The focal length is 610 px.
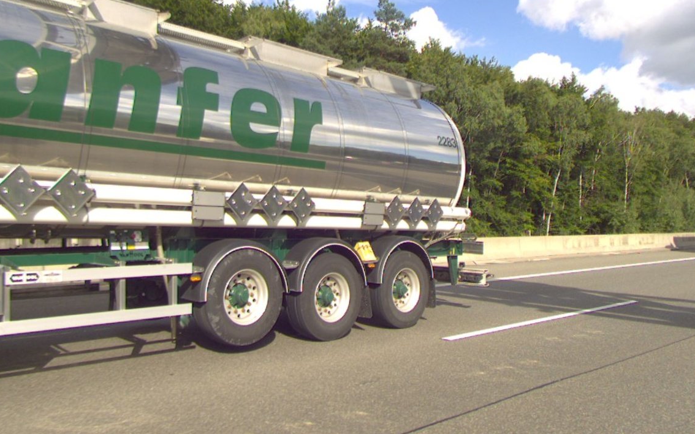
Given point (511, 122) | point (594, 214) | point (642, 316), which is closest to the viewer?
point (642, 316)

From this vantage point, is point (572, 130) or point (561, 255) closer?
point (561, 255)

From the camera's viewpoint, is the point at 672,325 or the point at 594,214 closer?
the point at 672,325

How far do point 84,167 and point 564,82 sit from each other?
77656 millimetres

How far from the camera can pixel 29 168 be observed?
518cm

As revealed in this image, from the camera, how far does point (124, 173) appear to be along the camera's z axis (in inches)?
228

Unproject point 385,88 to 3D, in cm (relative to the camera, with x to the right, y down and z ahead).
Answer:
(55, -187, 923)

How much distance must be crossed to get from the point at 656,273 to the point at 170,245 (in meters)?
14.7

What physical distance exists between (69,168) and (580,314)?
776 cm

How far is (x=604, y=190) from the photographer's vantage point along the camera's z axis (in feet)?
267

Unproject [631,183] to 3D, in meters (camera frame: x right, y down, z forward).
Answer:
(36.70, -4.16, 82.05)

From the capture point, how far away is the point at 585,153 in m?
75.7

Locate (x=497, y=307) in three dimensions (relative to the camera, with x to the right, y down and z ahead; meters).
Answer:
(2.49, 1.46, 10.43)

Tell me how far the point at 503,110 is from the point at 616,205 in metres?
32.8

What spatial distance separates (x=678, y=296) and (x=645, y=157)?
248 ft

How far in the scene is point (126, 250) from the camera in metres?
7.49

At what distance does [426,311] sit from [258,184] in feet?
10.8

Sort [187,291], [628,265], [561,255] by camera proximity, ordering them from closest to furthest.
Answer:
[187,291] → [628,265] → [561,255]

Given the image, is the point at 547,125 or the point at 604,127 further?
the point at 604,127

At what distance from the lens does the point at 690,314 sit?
990 cm

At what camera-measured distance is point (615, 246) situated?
2941 cm

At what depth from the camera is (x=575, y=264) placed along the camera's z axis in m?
20.7

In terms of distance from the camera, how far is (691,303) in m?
11.3
